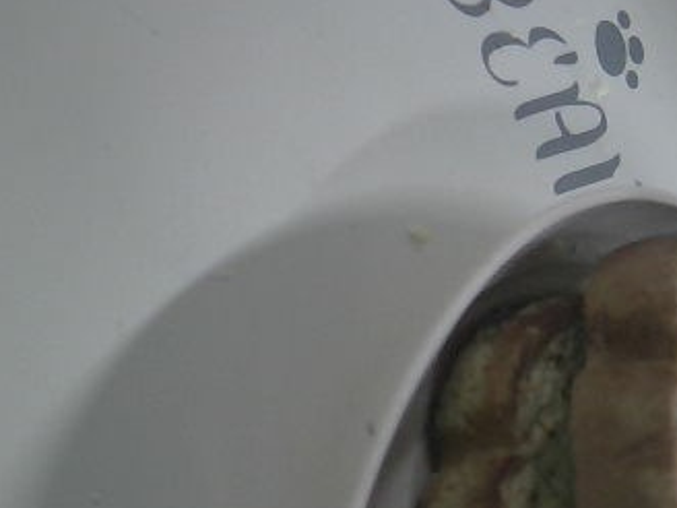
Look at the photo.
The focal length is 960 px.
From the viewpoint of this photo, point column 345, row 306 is 8 inches away.
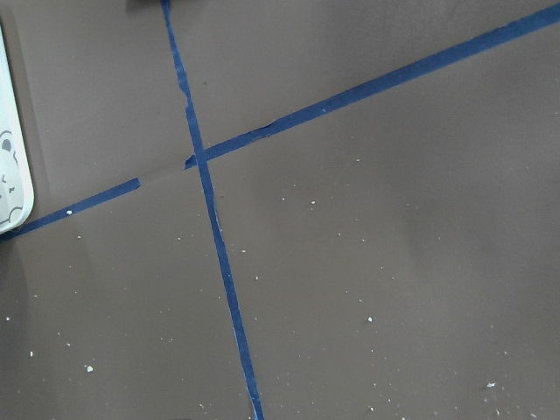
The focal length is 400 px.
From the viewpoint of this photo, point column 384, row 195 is 11 inches away.
